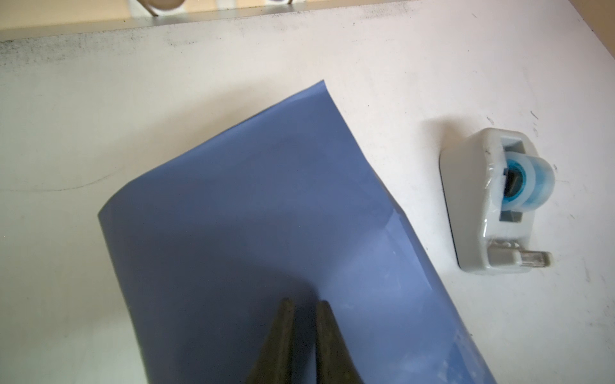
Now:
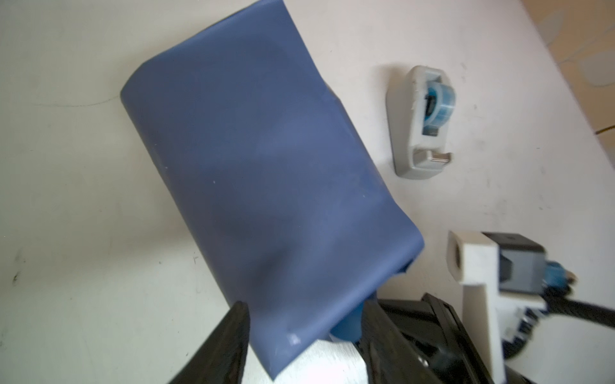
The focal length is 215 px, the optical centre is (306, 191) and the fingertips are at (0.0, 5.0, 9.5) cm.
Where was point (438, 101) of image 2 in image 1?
[527, 181]
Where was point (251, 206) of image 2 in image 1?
out of view
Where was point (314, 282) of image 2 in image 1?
out of view
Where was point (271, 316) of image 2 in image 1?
out of view
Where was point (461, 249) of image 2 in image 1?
out of view
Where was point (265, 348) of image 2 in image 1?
out of view
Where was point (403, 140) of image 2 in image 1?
[471, 227]
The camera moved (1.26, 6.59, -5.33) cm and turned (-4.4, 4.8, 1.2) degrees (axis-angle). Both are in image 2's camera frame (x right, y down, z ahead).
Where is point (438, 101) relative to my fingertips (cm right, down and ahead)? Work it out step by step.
Same point in image 1: (527, 181)
Lens distortion: small, but non-square pixels can throw off triangulation
Depth ≈ 22.6 cm
Right of the camera ≈ 13.9 cm
Down from the camera ≈ -8.8 cm
From the fingertips = (right, down, depth) − fingertips = (13.9, -8.8, 22.6) − (0.0, 5.0, 9.5) = (13.9, -13.8, 13.1) cm
Between the fingers? no
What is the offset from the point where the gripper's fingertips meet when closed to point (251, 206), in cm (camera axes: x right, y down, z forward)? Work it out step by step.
Same point in image 1: out of view, so can't triangulate
Depth ≈ 14.5 cm
Right of the camera = (x − centre x) × depth / focal length = (251 − 306) × 14.5 / 215 = -3.7 cm
Down from the camera = (y − centre y) × depth / focal length = (206 − 191) × 14.5 / 215 = 1.0 cm
From the fingertips = (right, down, depth) − fingertips = (-3.7, 1.0, 14.5) − (0.0, 5.0, 9.5) = (-3.7, -4.0, 5.0) cm
Between the fingers? no
